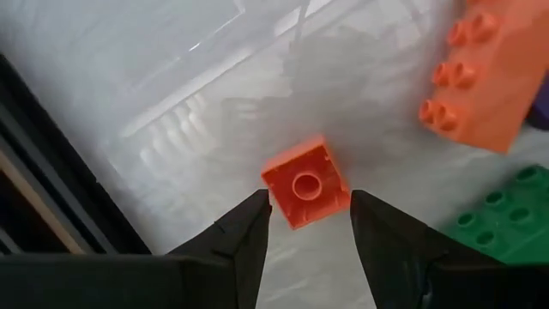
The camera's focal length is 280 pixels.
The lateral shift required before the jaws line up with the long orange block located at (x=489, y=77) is 6.5 cm right.
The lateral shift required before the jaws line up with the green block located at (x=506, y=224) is 8.9 cm right.
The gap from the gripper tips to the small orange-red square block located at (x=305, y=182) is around 1.8 cm.
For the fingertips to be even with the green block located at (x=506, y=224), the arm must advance 0.6 cm.
